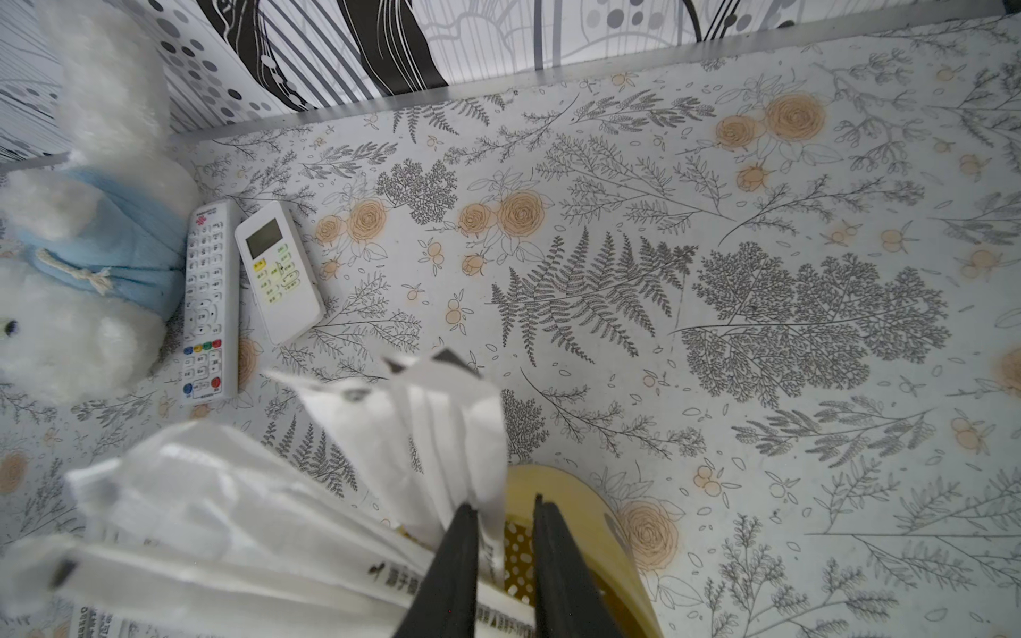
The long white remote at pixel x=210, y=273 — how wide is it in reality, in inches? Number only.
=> 2.0
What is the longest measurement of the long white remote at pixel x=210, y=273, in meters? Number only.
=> 0.177
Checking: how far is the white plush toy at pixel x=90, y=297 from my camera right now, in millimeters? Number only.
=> 283
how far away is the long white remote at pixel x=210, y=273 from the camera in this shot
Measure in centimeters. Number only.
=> 33.4
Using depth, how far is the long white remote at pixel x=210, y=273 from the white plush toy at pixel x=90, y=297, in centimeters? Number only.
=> 7.8
